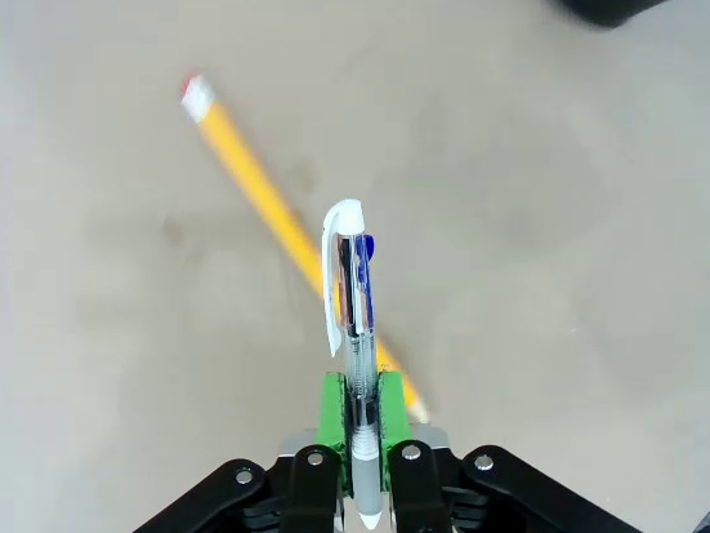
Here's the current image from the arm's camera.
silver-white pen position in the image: (356,336)
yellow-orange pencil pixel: (281,213)
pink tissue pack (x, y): not found
